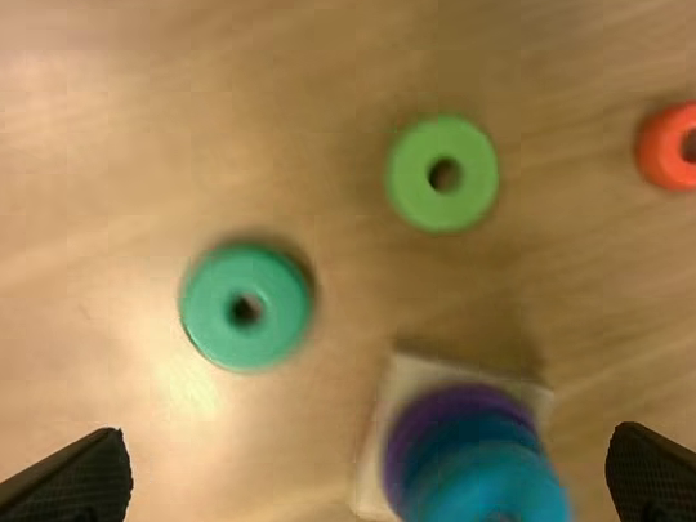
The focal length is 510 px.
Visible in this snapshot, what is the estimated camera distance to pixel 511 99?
23.9 centimetres

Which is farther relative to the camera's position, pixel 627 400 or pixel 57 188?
pixel 627 400

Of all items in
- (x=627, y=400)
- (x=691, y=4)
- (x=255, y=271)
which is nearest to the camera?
(x=255, y=271)

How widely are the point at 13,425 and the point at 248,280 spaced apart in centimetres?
13.6

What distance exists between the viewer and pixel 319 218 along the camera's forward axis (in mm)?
238

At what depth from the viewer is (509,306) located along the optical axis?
0.836ft

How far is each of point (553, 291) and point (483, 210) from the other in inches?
2.26

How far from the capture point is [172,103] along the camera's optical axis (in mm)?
223

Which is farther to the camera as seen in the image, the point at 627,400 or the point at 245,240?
the point at 627,400

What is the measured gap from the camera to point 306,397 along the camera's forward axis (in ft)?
0.824

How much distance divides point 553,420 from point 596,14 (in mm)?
206

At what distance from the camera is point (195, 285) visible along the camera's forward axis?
0.715ft

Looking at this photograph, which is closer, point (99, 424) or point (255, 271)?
point (255, 271)

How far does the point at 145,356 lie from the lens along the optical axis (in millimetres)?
240

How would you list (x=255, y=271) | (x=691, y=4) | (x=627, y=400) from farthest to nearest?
(x=627, y=400) → (x=691, y=4) → (x=255, y=271)

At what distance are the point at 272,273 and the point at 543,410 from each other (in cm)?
14.8

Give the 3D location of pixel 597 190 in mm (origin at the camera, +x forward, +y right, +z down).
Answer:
(251, 126, -36)

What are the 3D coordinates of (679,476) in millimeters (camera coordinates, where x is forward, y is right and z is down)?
(64, 44, 28)

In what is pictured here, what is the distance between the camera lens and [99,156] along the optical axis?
22.4cm

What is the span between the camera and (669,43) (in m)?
0.243

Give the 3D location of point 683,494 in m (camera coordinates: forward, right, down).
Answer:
(0.062, 0.043, 0.030)

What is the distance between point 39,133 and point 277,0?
0.386 ft

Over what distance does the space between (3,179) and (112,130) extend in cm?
5.2
